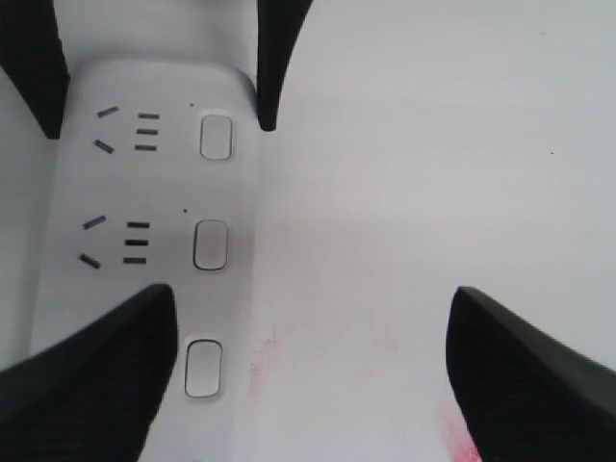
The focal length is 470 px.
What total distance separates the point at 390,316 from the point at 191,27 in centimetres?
15.9

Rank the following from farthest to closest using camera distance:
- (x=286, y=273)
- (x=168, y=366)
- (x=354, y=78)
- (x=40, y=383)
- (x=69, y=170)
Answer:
1. (x=354, y=78)
2. (x=286, y=273)
3. (x=69, y=170)
4. (x=168, y=366)
5. (x=40, y=383)

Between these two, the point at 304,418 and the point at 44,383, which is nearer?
the point at 44,383

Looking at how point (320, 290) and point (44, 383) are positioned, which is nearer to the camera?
point (44, 383)

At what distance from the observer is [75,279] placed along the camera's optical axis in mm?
161

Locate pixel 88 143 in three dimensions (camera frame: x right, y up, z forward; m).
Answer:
(-0.079, 0.024, 0.172)

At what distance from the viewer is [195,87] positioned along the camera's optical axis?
18.5 centimetres

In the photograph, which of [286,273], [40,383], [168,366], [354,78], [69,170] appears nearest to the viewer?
[40,383]

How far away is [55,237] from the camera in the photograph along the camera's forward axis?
0.538 feet

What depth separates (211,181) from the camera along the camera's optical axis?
6.97 inches

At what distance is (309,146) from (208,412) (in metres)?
0.118

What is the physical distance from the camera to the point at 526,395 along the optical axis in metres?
0.074

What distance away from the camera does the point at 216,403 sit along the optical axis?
6.26 inches

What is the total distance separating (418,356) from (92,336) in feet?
0.487

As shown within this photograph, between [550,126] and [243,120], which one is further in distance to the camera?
[550,126]

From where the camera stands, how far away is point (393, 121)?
22.7 cm

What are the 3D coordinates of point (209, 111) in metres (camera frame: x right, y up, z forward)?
(-0.038, 0.038, 0.183)

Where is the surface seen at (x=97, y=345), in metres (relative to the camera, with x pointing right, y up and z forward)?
(-0.037, -0.024, 0.084)

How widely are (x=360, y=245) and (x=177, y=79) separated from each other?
0.336 ft

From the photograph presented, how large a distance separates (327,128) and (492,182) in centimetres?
8.3

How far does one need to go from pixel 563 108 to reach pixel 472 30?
61 mm

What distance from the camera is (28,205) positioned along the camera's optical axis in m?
0.188

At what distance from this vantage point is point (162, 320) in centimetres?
9.8
